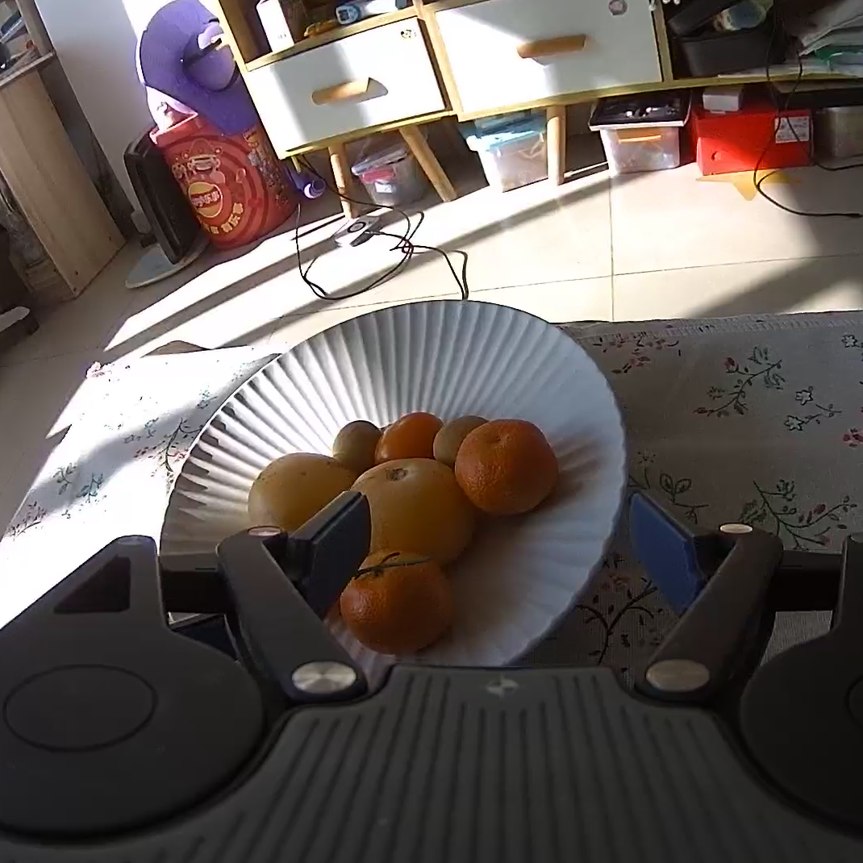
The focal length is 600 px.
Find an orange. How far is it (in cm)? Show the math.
Location: (506, 468)
Endpoints: (483, 426), (529, 511)
Apparent size = √((529 − 483)² + (511 − 426)²) = 97 px
Physical size ≈ 3.5 cm
Depth = focal length × physical size / apparent size = 600 × 3.5 / 97 = 21.6 cm
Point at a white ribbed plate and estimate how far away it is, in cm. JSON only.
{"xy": [444, 358], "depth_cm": 29.4}
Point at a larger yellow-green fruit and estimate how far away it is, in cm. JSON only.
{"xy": [301, 482], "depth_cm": 23.1}
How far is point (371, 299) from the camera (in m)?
0.991
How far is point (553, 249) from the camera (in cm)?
96.6
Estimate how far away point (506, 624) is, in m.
0.181
